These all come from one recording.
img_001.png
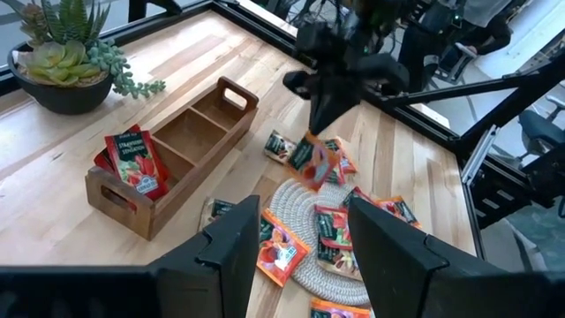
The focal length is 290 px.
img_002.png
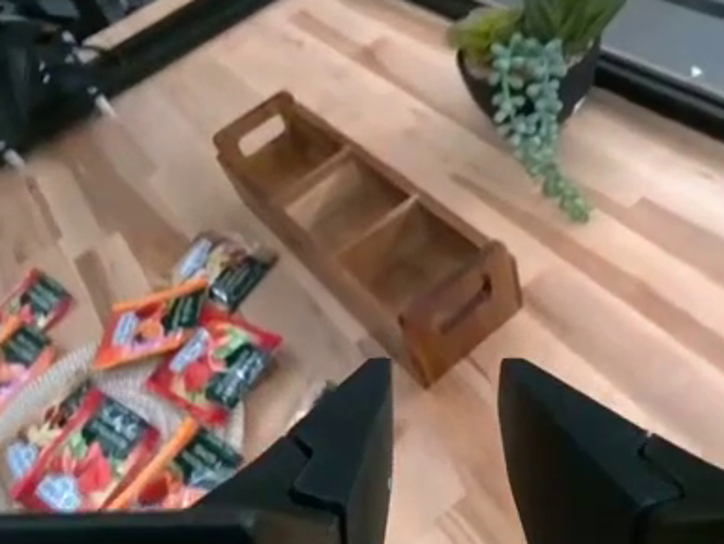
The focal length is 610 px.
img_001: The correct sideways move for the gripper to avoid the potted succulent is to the right.
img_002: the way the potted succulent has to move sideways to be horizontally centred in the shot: left.
